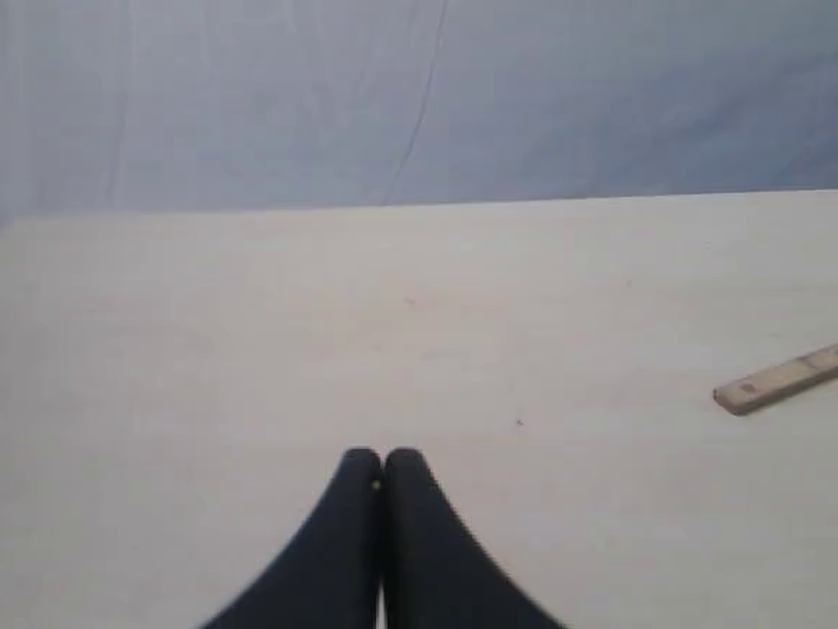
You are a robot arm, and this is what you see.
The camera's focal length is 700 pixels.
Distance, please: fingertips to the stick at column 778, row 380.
38.1 cm

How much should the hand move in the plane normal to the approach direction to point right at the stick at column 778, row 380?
right by 23.5 cm / down by 11.4 cm

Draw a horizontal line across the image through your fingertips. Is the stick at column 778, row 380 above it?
yes

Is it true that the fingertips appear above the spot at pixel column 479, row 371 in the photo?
no

